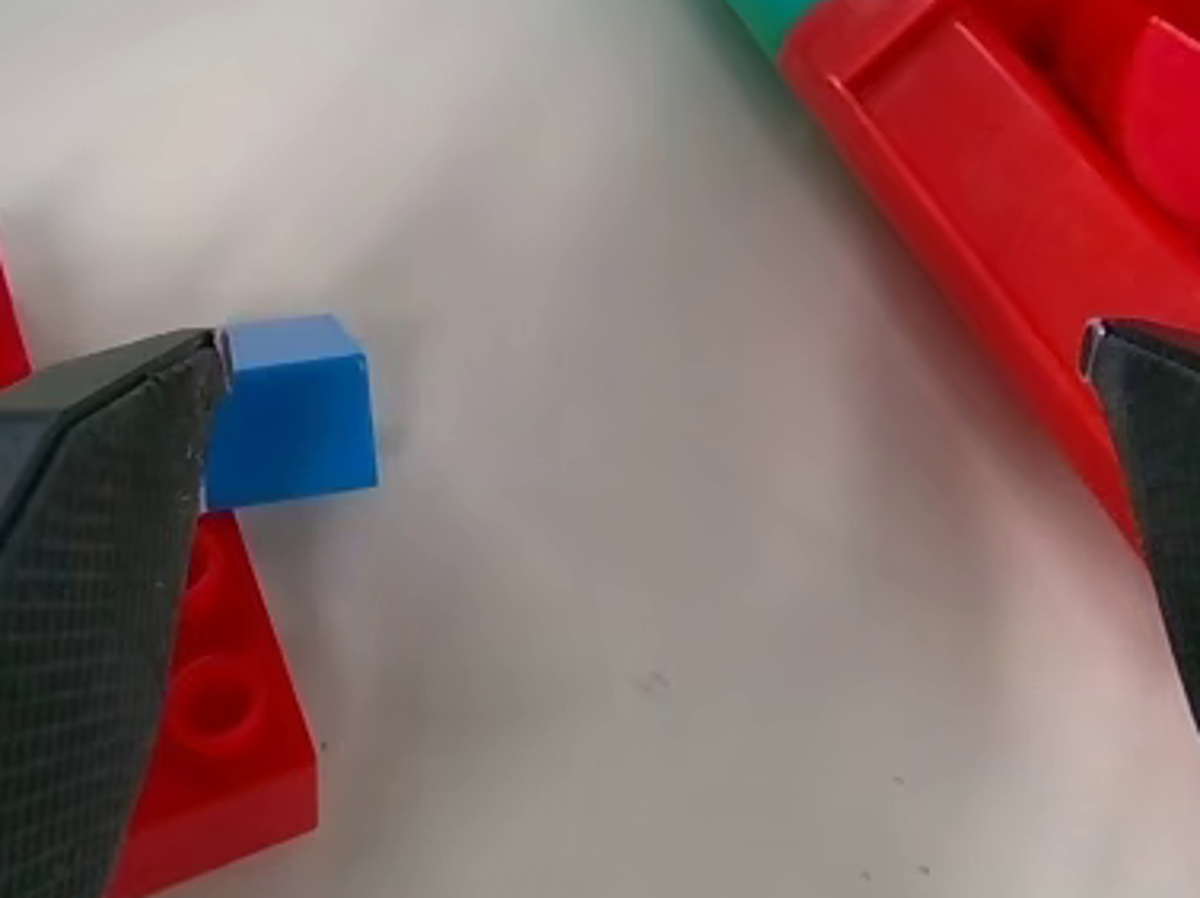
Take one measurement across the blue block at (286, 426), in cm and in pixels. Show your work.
True span ≈ 2.2 cm
Endpoints: (278, 318), (293, 502)
Apparent span = √((293 − 278)² + (502 − 318)²) = 185 px
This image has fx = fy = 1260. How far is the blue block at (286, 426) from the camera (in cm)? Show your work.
Depth = focal length × true span / apparent span = 1260 × 2.2 / 185 = 15.0 cm
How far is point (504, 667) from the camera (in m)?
0.15
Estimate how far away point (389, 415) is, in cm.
17.5
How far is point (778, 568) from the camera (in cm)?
16.7
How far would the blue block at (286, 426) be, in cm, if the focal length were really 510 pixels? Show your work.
Depth = focal length × true span / apparent span = 510 × 2.2 / 185 = 6.1 cm
